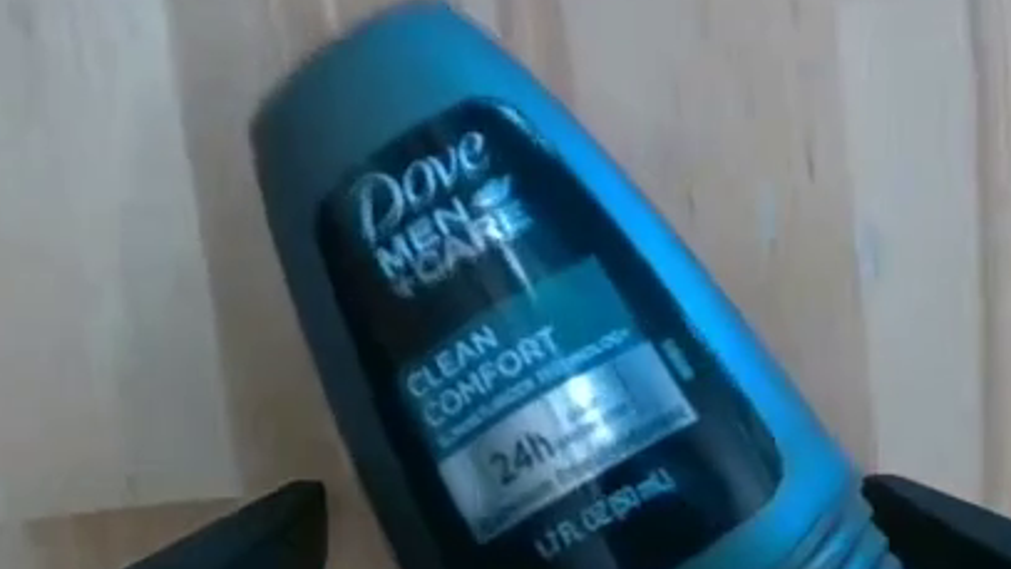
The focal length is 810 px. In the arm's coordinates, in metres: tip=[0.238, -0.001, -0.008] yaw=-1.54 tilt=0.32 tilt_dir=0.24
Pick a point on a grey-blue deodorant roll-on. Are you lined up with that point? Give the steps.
Grey-blue deodorant roll-on: pixel (577, 406)
Going straight down, the gripper lands at: (611, 505)
Error right in the image ≈ -0.003 m
Error up in the image ≈ 0.017 m
Image right, in the arm's axes = (cos(yaw), sin(yaw)) = (cos(-1.54), sin(-1.54)) = (0.031, -1.000)
Image up, in the arm's axes = (-sin(yaw), cos(yaw)) = (1.000, 0.031)
Move = error right · image right + error up · image up = -0.003 · (0.031, -1.000) + 0.017 · (1.000, 0.031) = (0.017, 0.004) m
New position = tip + move = (0.238, -0.001) + (0.017, 0.004) = (0.255, 0.003) m
Length of the move = √(0.017² + 0.004²) = 0.017 m
Lined up (within 0.02 m)? 0.017 < 0.02, so yes
